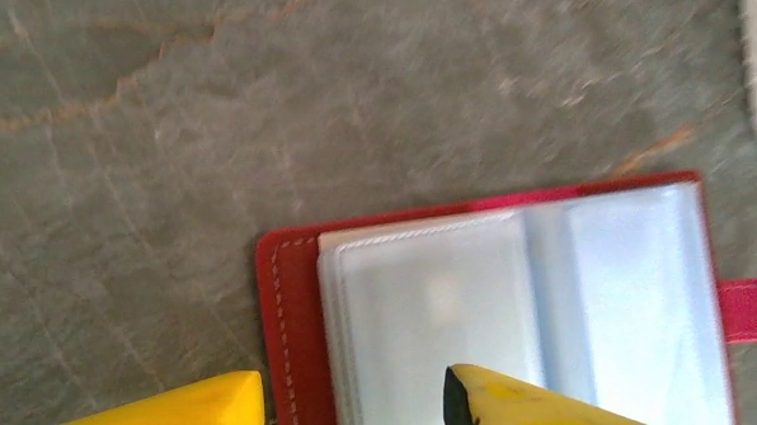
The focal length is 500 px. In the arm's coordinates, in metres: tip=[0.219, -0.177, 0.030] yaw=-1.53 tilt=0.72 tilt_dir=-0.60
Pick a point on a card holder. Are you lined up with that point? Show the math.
Card holder: at (285, 334)
Where the gripper would land if lowered straight down: (313, 374)
Error right in the picture: about -0.007 m
Error up in the picture: about 0.009 m
Picture right, in the arm's axes = (cos(yaw), sin(yaw)) = (cos(-1.53), sin(-1.53)) = (0.041, -0.999)
Picture up, in the arm's axes = (-sin(yaw), cos(yaw)) = (0.999, 0.041)
Move = error right * picture right + error up * picture up = -0.007 * (0.041, -0.999) + 0.009 * (0.999, 0.041) = (0.009, 0.007) m
Goal = tip + move = (0.219, -0.177) + (0.009, 0.007) = (0.228, -0.170) m
Length of the move = sqrt(0.009^2 + 0.007^2) = 0.011 m
Lined up (within 0.02 m)? 0.011 < 0.02, so yes
